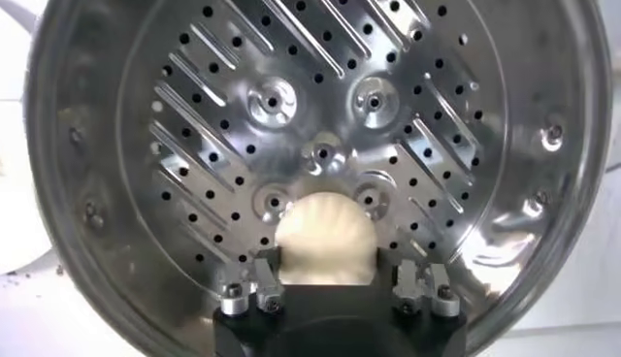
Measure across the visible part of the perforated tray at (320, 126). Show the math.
True span: about 29.2 cm
Edge pixels: (36, 177), (598, 177)
Apparent span = 598 - 36 = 562 px
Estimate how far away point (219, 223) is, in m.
0.240
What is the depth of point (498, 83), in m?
0.226
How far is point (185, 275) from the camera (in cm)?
24.0
